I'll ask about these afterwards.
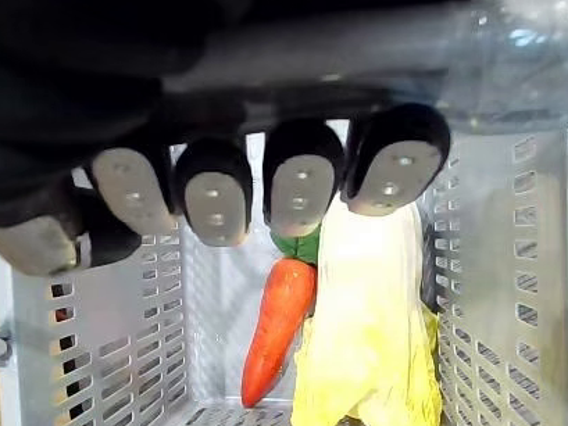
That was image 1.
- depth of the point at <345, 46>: 2.8 in.
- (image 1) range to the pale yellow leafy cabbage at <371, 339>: 11.0 in.
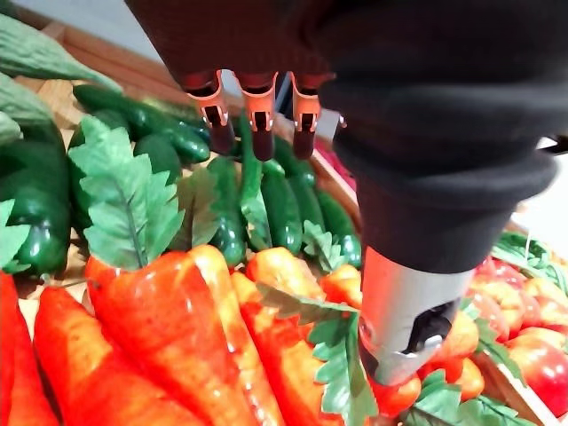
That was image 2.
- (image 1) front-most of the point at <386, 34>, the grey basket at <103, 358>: The point at <386, 34>.
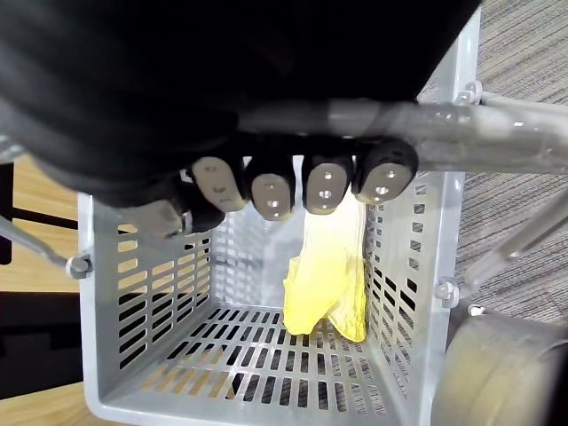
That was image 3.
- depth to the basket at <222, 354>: 10.8 in.
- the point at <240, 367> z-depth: 10.2 in.
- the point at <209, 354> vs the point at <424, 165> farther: The point at <209, 354>.
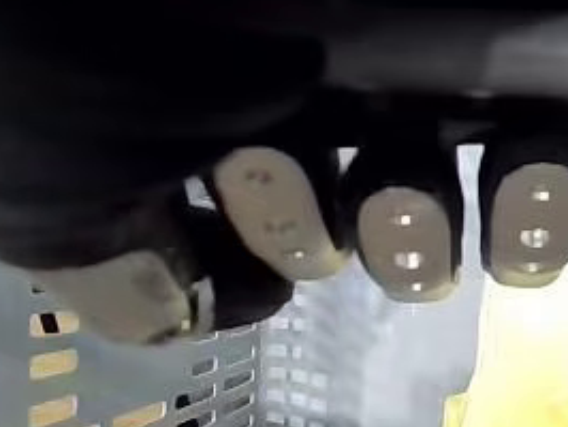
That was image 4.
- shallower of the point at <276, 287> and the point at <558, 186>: The point at <558, 186>.
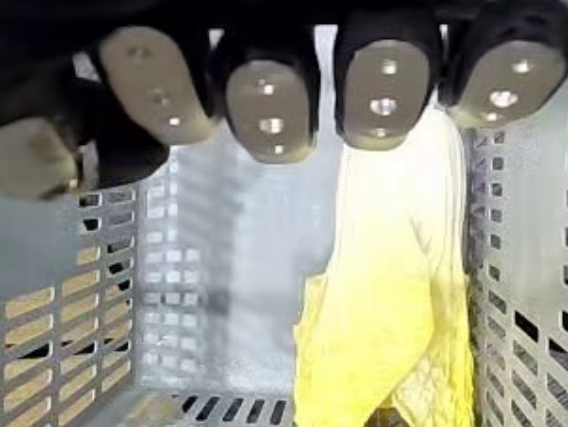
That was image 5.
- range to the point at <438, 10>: 3.0 in.
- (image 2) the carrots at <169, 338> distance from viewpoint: 5.0 in.
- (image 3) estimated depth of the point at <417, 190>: 8.9 in.
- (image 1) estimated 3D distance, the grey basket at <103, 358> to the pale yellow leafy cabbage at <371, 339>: 6.9 in.
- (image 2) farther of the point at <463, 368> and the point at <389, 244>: The point at <463, 368>.
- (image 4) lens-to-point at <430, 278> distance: 3.4 in.
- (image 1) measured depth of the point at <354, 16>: 2.8 in.
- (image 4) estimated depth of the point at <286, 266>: 3.5 in.
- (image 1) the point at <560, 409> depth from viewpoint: 6.0 in.
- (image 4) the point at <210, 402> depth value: 12.4 in.
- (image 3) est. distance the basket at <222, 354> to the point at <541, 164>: 11.1 in.
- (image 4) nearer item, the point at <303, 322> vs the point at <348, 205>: The point at <348, 205>.
